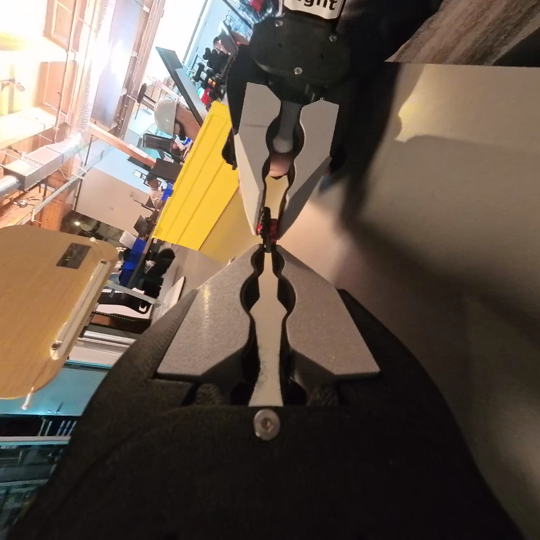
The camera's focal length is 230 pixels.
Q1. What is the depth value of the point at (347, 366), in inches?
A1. 2.6

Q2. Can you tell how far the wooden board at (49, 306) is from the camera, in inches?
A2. 17.2

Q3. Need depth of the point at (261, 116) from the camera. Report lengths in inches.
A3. 6.0

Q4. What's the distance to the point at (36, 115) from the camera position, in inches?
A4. 171.5

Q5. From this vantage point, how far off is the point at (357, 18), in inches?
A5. 7.8

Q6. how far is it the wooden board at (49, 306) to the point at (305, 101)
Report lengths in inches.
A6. 22.1

